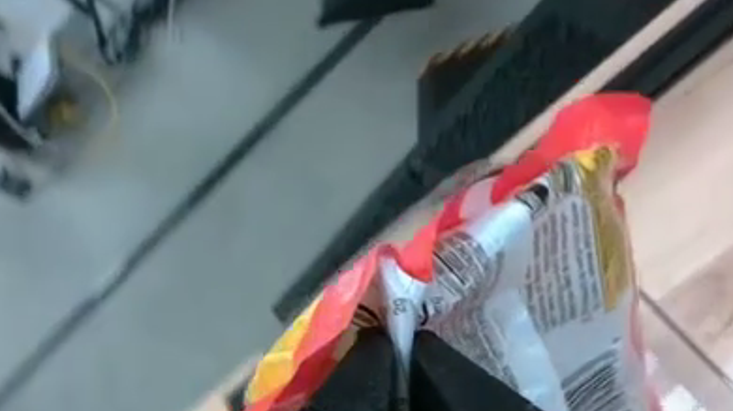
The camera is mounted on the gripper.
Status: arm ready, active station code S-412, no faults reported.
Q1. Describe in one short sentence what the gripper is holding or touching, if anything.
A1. The gripper is holding a crinkled red, yellow and white packet with printed text.

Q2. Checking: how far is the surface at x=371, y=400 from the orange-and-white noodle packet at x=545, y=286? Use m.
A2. The distance is about 0.065 meters.

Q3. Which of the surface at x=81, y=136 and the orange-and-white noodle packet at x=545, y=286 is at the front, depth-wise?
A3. It's the orange-and-white noodle packet at x=545, y=286.

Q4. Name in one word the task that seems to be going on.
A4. Grasping

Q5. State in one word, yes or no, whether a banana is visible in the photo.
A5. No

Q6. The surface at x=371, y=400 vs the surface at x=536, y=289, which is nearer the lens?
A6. Pretty sure it's the surface at x=371, y=400.

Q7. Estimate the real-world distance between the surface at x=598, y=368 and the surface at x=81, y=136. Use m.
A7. Approximately 2.751 meters.

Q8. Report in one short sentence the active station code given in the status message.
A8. The active station code is S-412.

